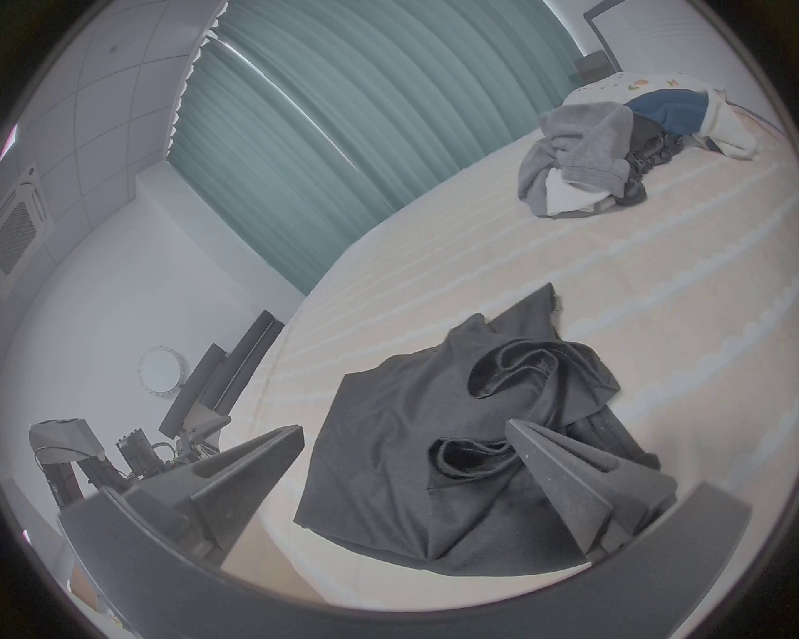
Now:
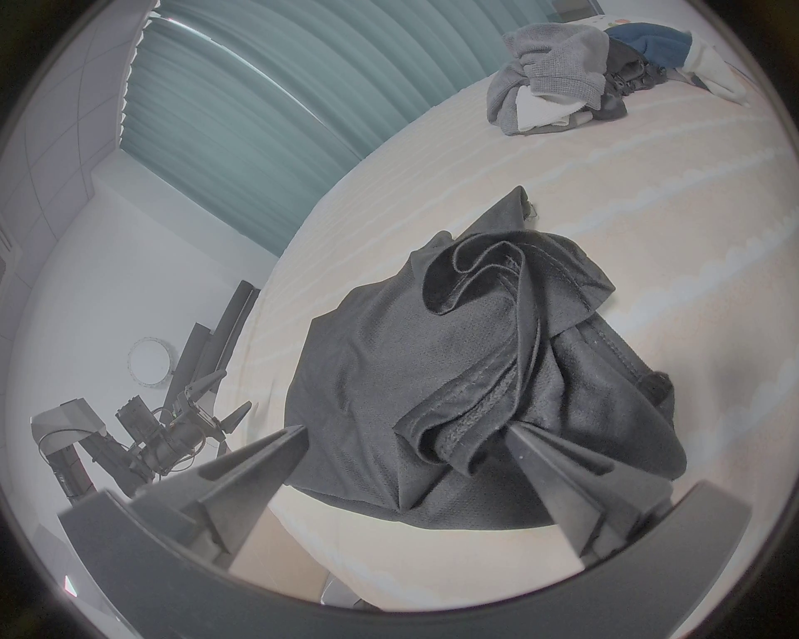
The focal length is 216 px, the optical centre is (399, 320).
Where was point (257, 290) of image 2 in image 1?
[280, 323]
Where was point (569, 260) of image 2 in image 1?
[586, 367]
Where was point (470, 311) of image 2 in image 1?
[503, 399]
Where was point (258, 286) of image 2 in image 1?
[281, 320]
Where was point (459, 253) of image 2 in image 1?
[503, 354]
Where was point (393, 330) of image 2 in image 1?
[434, 406]
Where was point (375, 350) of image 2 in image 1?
[417, 421]
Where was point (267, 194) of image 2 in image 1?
[300, 233]
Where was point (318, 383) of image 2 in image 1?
[352, 439]
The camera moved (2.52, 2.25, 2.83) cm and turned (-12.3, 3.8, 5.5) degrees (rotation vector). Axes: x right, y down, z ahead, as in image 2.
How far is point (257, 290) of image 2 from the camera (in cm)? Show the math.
In image 1: (280, 323)
Lens distortion: too large to triangulate
Estimated depth ≈ 214.3 cm
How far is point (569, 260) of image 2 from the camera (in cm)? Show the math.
In image 1: (586, 367)
Lens distortion: too large to triangulate
Estimated depth ≈ 8.5 cm
